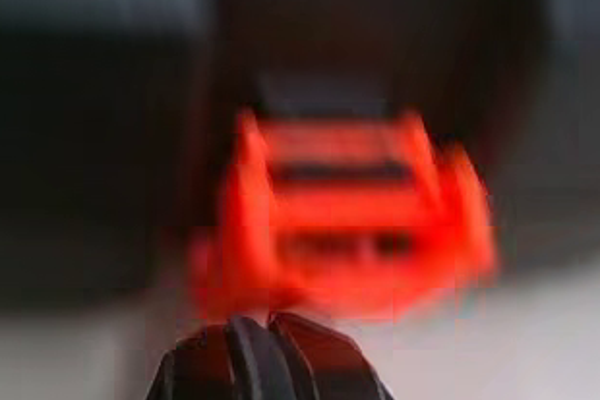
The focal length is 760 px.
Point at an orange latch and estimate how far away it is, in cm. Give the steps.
Position in the image: (345, 221)
Endpoints: (217, 215), (490, 215)
Span in the image = 490 − 217 = 273 px
Actual span ≈ 3.0 cm
Distance = focal length × actual span / span in the image = 760 × 3.0 / 273 = 8.4 cm
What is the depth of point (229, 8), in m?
0.076
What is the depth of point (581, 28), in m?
0.079
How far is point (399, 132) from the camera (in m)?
0.089
